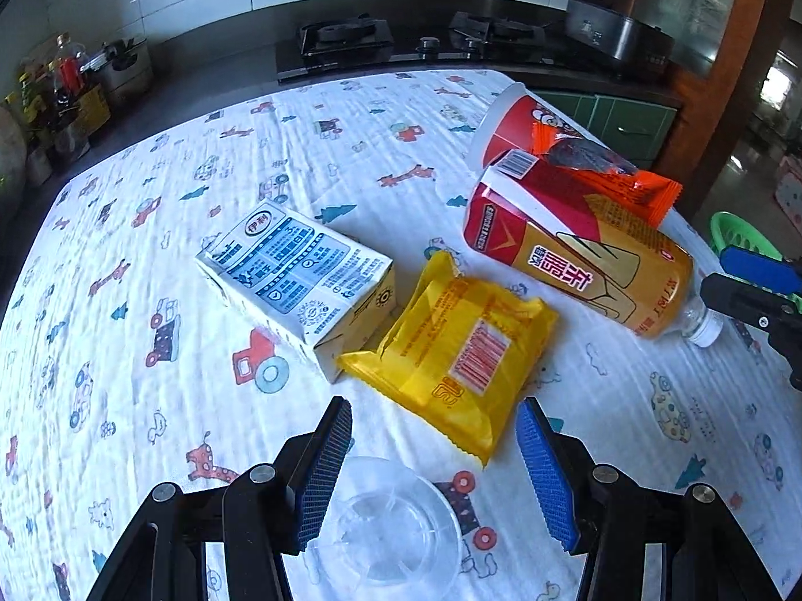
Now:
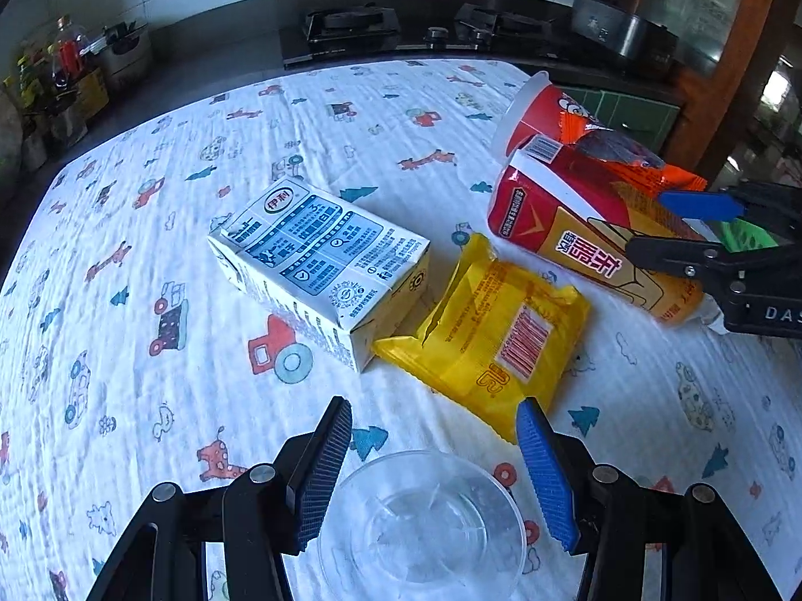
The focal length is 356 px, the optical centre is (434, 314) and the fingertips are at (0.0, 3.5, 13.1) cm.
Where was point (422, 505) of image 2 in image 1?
[383, 508]
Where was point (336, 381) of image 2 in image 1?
[310, 391]
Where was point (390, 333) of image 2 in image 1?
[358, 347]
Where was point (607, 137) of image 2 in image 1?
[581, 146]
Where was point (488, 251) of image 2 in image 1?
[452, 267]
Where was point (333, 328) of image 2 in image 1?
[299, 344]
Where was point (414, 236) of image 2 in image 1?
[378, 256]
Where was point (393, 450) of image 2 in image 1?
[358, 455]
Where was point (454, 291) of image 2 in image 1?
[412, 308]
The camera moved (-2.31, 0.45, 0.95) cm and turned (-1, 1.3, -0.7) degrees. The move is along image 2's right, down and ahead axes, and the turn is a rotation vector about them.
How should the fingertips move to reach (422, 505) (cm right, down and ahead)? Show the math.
Match in image 1: (383, 508)
Lens distortion: too large to triangulate
Depth by eye ≈ 14.2 cm
Right of the camera ≈ -0.5 cm
Down from the camera ≈ 8.5 cm
Offset = (right, down, depth) − fingertips = (-0.5, 8.5, 14.2) − (0.0, 3.5, 13.1) = (-0.5, 5.0, 1.1) cm
Between the fingers? no
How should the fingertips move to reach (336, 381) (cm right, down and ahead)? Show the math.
Match in image 1: (310, 391)
Lens distortion: too large to triangulate
Depth by eye ≈ 17.1 cm
Right of the camera ≈ -4.9 cm
Down from the camera ≈ 3.3 cm
Offset = (right, down, depth) − fingertips = (-4.9, 3.3, 17.1) − (0.0, 3.5, 13.1) = (-4.9, -0.2, 4.0) cm
Between the fingers? no
